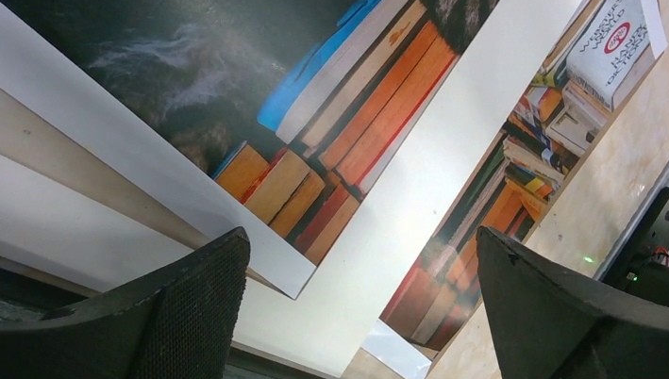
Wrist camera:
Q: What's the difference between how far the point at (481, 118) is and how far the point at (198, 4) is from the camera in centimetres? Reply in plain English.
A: Looks like 7.8 centimetres.
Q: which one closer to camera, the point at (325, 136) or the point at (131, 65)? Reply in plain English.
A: Going with the point at (131, 65).
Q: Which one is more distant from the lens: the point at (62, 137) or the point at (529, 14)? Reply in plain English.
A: The point at (529, 14) is more distant.
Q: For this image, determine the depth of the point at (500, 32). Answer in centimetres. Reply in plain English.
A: It's about 19.2 centimetres away.
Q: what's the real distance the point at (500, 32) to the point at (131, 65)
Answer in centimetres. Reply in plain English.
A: I get 16.2 centimetres.
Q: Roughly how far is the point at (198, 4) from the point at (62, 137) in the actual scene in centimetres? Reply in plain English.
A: Around 5.4 centimetres.
